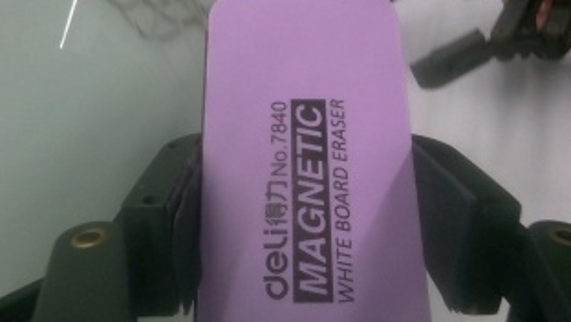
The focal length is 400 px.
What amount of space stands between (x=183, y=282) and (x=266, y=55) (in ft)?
0.163

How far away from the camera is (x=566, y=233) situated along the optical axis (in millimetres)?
68

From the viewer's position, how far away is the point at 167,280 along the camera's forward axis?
0.067 meters

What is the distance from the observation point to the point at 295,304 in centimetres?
7.7

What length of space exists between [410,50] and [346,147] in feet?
0.895

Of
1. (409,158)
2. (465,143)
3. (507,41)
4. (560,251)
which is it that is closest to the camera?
(560,251)

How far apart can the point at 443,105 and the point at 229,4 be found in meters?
0.236

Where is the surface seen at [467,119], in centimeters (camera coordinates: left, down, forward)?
(-12.6, -2.9, 28.1)

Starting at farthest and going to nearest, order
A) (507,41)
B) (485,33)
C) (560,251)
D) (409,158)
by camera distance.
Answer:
(485,33)
(507,41)
(409,158)
(560,251)

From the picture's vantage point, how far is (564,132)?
0.889 feet

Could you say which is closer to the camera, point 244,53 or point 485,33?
point 244,53

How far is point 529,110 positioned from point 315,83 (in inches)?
10.08

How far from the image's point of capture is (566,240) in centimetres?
6.6

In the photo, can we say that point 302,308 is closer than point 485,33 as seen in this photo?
Yes

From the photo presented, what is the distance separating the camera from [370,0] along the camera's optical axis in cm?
9.1

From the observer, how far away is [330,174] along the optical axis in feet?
0.269

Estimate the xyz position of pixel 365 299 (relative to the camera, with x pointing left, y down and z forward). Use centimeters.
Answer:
(-1.5, 2.6, 7.8)

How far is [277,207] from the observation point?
0.262 ft

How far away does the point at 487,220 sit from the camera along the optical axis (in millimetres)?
68

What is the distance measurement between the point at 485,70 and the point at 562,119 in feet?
0.201

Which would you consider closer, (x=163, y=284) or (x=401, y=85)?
(x=163, y=284)

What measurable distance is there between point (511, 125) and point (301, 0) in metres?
0.240

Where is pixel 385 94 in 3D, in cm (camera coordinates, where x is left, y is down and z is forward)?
(-2.2, -1.5, 8.7)
